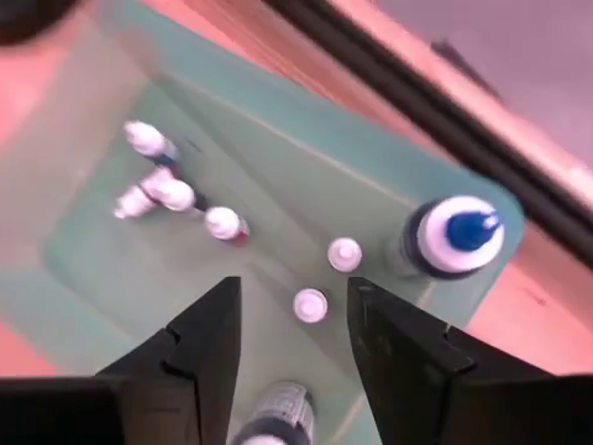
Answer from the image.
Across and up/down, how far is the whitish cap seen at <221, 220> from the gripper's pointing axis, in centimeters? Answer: Left by 3.1 centimeters, down by 2.1 centimeters
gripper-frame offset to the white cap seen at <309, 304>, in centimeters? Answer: Right by 1.6 centimeters, down by 5.6 centimeters, forward by 8.5 centimeters
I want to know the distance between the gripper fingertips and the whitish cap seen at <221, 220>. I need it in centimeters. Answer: 12.0 centimeters
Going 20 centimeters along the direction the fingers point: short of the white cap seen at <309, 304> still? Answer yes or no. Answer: No
